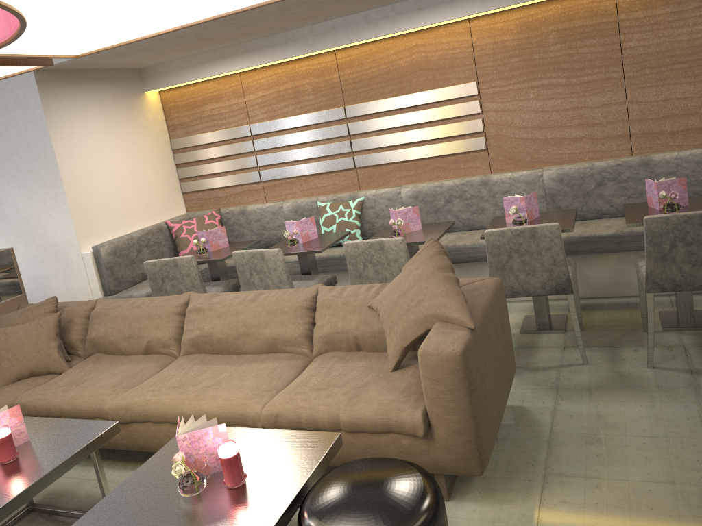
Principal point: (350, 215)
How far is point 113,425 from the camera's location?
97.4 inches

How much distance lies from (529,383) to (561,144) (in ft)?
6.42

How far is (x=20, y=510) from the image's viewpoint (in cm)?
274

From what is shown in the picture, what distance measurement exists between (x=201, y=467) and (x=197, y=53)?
12.4 feet

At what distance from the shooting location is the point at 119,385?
293 centimetres

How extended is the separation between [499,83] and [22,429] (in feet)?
11.7

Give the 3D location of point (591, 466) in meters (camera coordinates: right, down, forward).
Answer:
(0.92, 0.96, 2.31)

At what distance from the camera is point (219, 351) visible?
10.1 feet

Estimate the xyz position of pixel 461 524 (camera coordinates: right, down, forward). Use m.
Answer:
(0.39, 1.09, 2.13)

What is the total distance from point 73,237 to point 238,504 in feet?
10.9

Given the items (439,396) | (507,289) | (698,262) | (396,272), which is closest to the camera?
(439,396)

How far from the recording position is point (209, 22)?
378 centimetres

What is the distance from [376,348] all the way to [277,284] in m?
1.16

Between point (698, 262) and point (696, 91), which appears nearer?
point (698, 262)

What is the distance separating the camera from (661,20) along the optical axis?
3.91 m

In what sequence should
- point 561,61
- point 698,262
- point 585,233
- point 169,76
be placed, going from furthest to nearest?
point 169,76 → point 561,61 → point 585,233 → point 698,262

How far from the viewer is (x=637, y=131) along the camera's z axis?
13.5 ft

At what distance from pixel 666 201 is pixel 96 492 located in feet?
10.6

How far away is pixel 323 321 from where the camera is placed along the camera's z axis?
2.84 m

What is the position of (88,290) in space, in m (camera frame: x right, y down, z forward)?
(-2.00, 0.57, 4.61)

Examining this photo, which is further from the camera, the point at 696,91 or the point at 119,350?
the point at 696,91

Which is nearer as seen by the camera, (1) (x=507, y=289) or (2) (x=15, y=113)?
(1) (x=507, y=289)

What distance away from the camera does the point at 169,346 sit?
3208 millimetres
